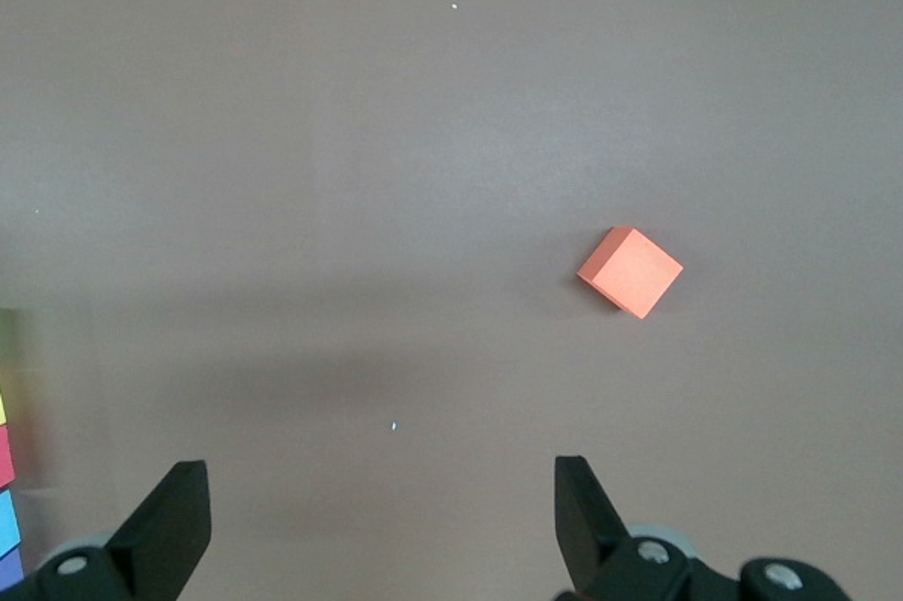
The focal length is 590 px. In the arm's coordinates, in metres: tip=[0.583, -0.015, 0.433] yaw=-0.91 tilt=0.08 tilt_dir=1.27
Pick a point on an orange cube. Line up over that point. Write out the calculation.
Orange cube: at (627, 267)
Where the gripper would land: (426, 291)
Offset right in the picture ≈ 0.185 m
Offset up in the picture ≈ 0.027 m
Picture right, in the arm's axes = (cos(yaw), sin(yaw)) = (cos(-0.91), sin(-0.91)) = (0.614, -0.790)
Picture up, in the arm's axes = (-sin(yaw), cos(yaw)) = (0.790, 0.614)
Move = offset right × picture right + offset up × picture up = 0.185 × (0.614, -0.790) + 0.027 × (0.790, 0.614) = (0.135, -0.130) m
Goal = tip + move = (0.583, -0.015) + (0.135, -0.130) = (0.718, -0.145) m
Distance to move = √(0.135² + (-0.130)²) = 0.187 m
Already lined up (within 0.02 m)? 0.187 ≥ 0.02, so no
